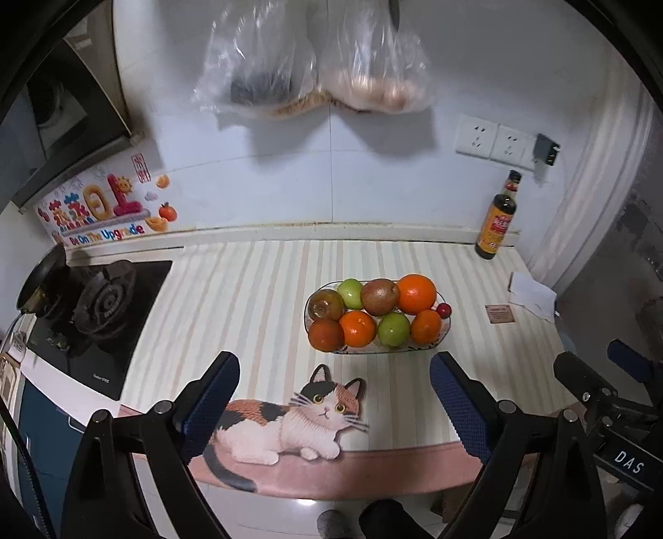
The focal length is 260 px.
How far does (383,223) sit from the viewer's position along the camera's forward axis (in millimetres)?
603

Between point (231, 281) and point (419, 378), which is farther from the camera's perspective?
point (231, 281)

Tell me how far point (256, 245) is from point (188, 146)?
302 mm

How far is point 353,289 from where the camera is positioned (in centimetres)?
45.8

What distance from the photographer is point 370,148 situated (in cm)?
45.4

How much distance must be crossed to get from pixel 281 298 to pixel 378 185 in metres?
0.32

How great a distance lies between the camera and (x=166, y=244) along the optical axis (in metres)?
0.62

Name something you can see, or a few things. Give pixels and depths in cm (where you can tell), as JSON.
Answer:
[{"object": "gas stove", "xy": [95, 303]}, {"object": "dark sauce bottle", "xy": [496, 222], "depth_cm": 50.1}, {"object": "small red fruit", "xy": [444, 309], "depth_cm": 43.3}, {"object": "oval glass fruit bowl", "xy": [444, 332]}]

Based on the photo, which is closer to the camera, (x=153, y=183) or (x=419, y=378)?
(x=419, y=378)

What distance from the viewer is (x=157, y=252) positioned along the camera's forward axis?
62.0 centimetres

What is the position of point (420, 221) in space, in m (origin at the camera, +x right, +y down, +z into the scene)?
(0.217, -0.150, 0.593)

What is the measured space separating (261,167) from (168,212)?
30.3 cm

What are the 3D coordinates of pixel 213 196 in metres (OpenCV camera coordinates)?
(-0.285, -0.203, 0.536)

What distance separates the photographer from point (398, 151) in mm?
455

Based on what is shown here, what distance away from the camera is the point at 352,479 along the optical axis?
294 mm

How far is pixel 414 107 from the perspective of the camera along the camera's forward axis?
309 millimetres

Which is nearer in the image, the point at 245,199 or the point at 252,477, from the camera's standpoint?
the point at 252,477

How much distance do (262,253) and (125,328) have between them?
400 millimetres
